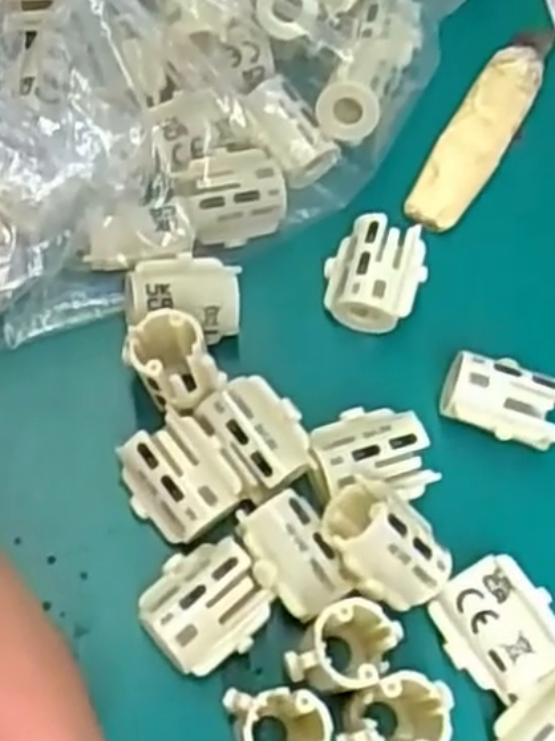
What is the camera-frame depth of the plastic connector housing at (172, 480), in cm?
19.3
